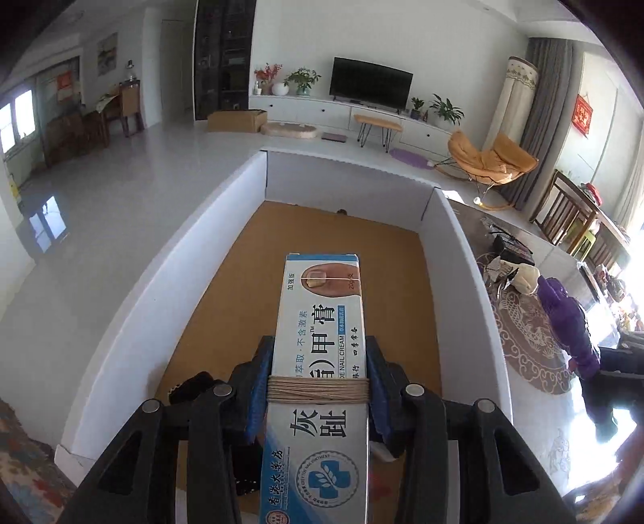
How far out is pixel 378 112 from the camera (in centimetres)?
207.1

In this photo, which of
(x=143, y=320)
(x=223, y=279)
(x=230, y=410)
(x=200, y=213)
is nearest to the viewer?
(x=230, y=410)

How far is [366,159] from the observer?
6.391ft

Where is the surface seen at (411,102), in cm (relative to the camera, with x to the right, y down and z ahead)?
(102.4, -189.7, 202.8)

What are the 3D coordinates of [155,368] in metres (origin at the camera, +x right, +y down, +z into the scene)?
(-0.149, 0.083, 0.184)

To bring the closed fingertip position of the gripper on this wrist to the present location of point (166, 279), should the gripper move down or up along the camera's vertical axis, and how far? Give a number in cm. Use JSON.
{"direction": "up", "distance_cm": 3.3}

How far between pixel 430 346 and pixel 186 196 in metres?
1.644

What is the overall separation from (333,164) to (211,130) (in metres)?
2.631

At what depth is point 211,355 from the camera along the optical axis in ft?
0.731

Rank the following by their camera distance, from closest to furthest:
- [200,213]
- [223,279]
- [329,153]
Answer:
[200,213], [223,279], [329,153]

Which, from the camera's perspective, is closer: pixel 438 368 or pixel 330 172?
pixel 438 368

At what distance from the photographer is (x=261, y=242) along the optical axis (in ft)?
1.100

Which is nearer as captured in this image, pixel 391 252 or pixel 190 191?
pixel 391 252

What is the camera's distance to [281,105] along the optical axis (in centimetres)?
218.1

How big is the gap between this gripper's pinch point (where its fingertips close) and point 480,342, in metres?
0.151

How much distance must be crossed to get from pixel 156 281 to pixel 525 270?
53.1 cm

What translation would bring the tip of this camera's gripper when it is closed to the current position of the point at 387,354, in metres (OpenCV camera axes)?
(0.077, 0.047, 0.117)

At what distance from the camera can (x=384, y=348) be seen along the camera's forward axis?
0.828 feet

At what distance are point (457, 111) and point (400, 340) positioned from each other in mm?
2899

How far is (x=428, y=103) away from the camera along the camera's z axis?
1.975 metres

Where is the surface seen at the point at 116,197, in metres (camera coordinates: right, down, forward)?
(-1.576, -0.638, 1.400)

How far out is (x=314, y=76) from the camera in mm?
2017

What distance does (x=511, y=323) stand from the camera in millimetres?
293

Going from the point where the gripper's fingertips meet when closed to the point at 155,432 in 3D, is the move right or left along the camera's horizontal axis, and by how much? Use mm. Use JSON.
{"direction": "left", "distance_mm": 46}

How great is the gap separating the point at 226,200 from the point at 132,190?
188.3 centimetres

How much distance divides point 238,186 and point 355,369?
274 millimetres
